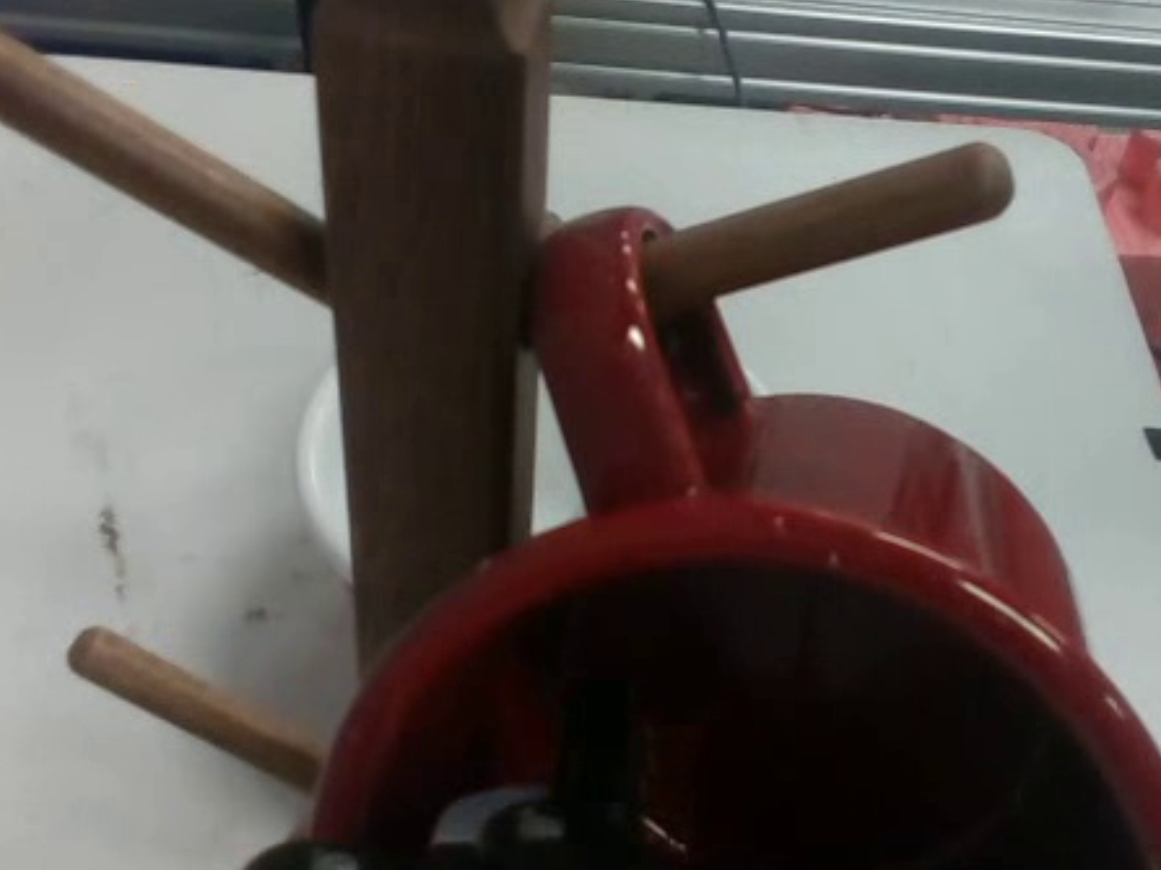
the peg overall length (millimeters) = 45
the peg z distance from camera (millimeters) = 183
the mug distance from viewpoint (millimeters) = 165
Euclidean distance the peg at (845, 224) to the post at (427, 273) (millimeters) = 49
